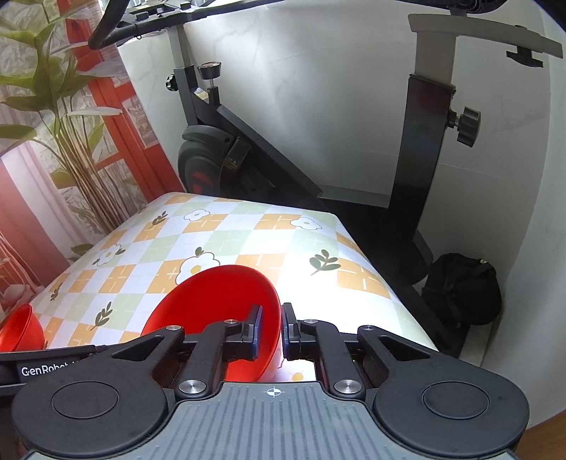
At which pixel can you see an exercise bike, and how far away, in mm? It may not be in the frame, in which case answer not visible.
(x=225, y=155), 696 millimetres
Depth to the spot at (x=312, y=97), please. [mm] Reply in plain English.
The depth is 768 millimetres.
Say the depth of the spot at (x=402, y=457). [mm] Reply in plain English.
About 33 millimetres from the camera.
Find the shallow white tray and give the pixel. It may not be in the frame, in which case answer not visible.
not visible
